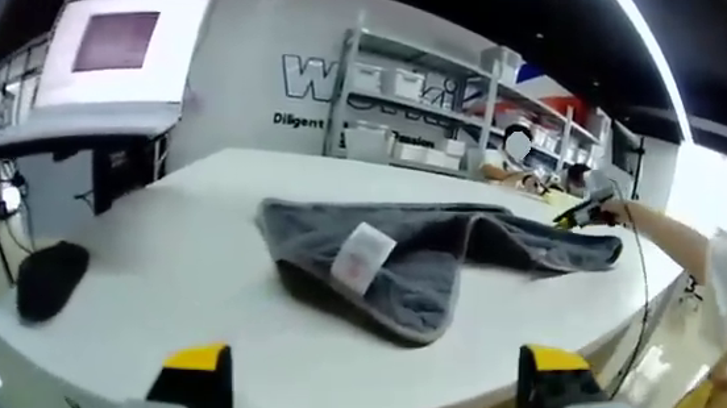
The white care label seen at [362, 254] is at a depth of 192 mm.
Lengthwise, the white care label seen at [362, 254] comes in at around 45 mm.
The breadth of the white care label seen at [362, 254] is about 31 mm.
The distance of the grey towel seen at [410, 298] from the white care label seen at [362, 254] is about 52 mm.
